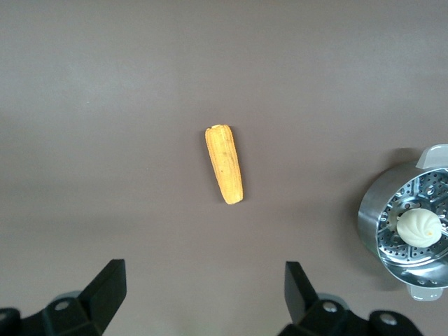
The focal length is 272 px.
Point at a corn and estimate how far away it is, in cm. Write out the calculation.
Location: (225, 163)
Edges: (216, 124), (234, 204)
Size in the image = √((234 − 216)² + (204 − 124)²) = 82 px
Real size ≈ 15.9 cm
Distance = focal length × real size ÷ size in the image = 272 × 15.9 ÷ 82 = 52.7 cm
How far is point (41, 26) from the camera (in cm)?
50.4
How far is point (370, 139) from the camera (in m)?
0.54
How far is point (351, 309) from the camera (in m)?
0.62
